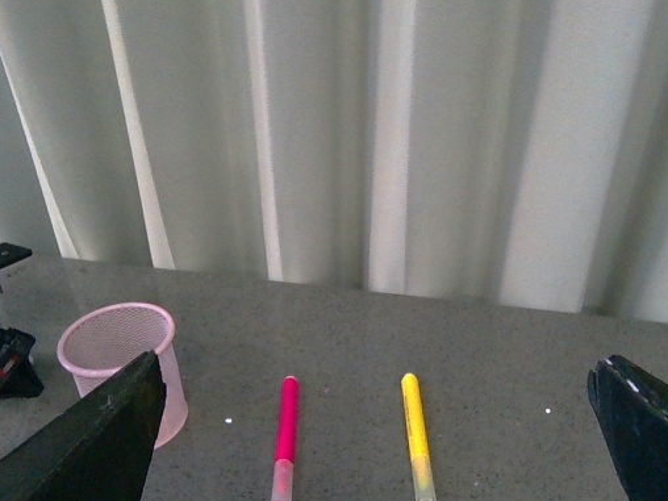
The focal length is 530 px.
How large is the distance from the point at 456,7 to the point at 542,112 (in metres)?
0.134

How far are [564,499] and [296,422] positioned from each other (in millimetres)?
225

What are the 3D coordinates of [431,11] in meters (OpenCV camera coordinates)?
(0.092, -0.226, 0.493)

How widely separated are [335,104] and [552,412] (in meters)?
0.382

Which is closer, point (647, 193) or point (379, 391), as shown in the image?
point (379, 391)

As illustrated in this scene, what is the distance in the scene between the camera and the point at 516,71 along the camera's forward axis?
1.732 feet

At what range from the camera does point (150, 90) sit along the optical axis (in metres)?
0.575

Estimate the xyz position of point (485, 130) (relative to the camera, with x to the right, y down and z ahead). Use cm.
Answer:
(16.3, -12.9, 56.4)

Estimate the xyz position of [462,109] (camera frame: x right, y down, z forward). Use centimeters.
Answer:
(13.4, -14.7, 54.8)

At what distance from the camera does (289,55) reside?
0.539 meters

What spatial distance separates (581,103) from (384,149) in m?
0.200

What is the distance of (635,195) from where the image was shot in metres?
0.590

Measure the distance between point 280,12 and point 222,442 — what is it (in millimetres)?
410

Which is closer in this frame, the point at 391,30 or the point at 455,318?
the point at 391,30

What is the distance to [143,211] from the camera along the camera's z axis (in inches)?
25.85

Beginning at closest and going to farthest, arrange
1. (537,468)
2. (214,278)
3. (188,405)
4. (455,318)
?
(537,468) → (188,405) → (455,318) → (214,278)

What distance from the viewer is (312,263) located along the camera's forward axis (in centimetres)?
68.3

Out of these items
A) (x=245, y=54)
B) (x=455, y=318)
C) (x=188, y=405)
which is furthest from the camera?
(x=455, y=318)

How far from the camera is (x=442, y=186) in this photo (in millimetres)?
590

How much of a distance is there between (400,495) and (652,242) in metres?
0.416

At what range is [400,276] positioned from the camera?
65.4cm

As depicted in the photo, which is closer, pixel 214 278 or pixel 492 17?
pixel 492 17

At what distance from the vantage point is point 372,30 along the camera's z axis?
1.750 ft
